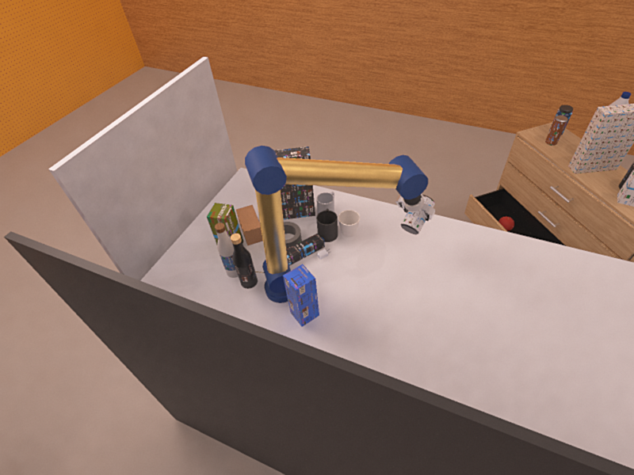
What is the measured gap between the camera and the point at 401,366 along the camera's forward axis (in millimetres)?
1155

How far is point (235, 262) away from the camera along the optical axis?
1275 mm

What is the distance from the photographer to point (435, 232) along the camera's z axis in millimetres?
1499

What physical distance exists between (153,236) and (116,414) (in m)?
1.061

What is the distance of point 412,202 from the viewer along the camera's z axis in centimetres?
118.2

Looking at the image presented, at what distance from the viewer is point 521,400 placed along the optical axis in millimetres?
1070

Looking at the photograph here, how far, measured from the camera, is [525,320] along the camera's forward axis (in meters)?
1.231

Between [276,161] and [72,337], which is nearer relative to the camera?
[276,161]

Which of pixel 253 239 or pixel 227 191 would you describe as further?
pixel 227 191

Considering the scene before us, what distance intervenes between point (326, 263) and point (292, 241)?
5.73 inches

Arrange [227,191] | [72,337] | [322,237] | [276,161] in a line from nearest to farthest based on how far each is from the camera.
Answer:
[276,161]
[322,237]
[227,191]
[72,337]

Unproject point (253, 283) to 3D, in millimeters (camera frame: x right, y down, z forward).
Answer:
(-218, 155, 1362)

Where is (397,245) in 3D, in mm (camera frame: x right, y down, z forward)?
(296, 28, 1468)

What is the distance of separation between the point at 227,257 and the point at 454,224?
854mm

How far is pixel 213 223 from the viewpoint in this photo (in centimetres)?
137.0

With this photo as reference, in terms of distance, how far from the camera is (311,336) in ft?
4.053

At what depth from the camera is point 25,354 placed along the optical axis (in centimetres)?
220.7

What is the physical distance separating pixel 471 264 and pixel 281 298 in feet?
2.179

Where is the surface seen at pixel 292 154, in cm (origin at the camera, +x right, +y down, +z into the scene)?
(-8.4, -28.8, 138.7)

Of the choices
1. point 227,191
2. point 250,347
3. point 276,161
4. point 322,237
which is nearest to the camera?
point 250,347

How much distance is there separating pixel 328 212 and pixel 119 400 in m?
1.471

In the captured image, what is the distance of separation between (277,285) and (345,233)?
0.367 metres

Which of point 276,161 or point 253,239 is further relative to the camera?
point 253,239
